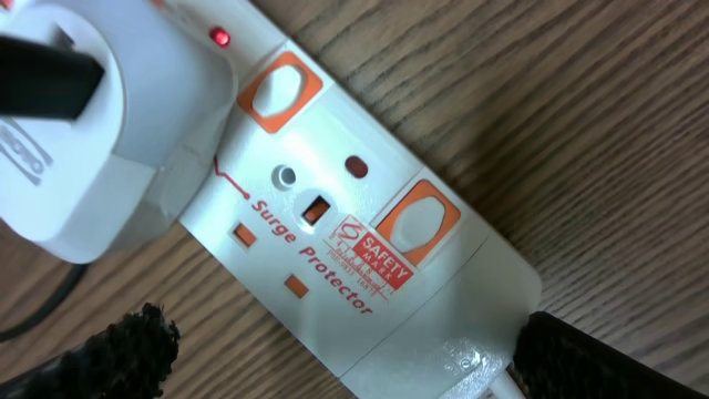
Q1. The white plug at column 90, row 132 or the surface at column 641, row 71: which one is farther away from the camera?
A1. Comparing the white plug at column 90, row 132 with the surface at column 641, row 71, the object at greater depth is the surface at column 641, row 71.

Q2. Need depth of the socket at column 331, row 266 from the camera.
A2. The depth of the socket at column 331, row 266 is 10.4 cm.

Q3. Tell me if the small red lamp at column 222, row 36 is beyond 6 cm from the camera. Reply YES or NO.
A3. YES

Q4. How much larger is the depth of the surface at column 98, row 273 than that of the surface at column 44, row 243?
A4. Subtracting the depth of the surface at column 44, row 243 from that of the surface at column 98, row 273 gives 7.1 cm.

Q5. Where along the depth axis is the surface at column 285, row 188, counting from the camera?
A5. From the lens, the surface at column 285, row 188 is about 10.4 cm away.

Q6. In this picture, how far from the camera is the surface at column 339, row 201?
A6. From where the picture was taken, the surface at column 339, row 201 is about 10.1 cm away.

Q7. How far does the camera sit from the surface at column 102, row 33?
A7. The surface at column 102, row 33 lies at roughly 7.2 cm from the camera.

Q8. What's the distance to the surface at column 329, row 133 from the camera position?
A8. The z-distance from the camera to the surface at column 329, row 133 is 10.1 cm.

